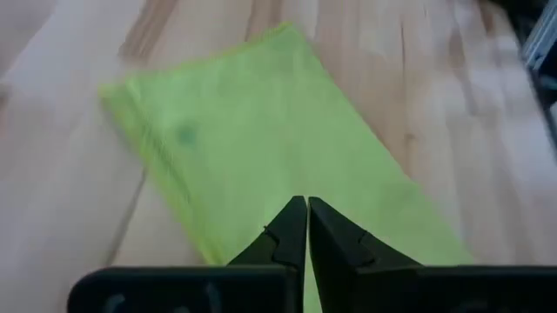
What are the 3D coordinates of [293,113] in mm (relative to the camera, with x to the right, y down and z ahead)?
(9, -33, 204)

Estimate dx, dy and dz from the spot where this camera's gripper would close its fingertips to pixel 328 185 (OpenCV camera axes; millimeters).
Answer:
(22, -1, 79)

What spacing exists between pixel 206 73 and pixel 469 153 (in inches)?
9.10

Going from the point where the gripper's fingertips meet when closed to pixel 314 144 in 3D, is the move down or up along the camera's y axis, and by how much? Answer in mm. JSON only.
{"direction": "up", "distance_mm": 29}

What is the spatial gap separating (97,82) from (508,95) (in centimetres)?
38.7

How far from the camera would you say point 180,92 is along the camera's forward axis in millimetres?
182

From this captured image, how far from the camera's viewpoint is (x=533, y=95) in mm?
324

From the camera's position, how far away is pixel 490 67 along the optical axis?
31.7 centimetres

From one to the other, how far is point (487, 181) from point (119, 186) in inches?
10.99

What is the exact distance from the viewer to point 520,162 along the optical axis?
0.874 feet

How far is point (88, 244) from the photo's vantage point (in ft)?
0.44

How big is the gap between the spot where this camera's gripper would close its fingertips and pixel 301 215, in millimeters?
24

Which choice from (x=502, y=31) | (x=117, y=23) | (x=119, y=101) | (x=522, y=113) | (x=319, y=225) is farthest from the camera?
(x=502, y=31)

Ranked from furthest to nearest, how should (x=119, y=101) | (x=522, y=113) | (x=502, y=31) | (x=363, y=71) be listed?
(x=502, y=31) > (x=522, y=113) > (x=363, y=71) > (x=119, y=101)

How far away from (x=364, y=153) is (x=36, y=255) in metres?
0.20

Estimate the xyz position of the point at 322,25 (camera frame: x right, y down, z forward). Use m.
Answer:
(0.037, -0.120, 0.252)

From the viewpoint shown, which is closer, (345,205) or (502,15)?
(345,205)

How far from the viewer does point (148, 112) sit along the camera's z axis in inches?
6.67

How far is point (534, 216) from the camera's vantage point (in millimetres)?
241

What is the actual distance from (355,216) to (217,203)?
9.0 centimetres

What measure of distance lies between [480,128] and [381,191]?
0.15 meters

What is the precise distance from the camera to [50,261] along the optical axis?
0.13 meters

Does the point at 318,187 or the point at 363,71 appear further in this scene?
the point at 363,71

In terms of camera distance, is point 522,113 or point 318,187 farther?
point 522,113

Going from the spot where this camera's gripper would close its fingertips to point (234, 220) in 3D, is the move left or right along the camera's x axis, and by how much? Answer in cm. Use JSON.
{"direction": "left", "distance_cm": 3.6}

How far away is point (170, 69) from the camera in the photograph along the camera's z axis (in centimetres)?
18.6

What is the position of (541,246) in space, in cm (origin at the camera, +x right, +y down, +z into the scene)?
(21.4, 7.2, 22.9)
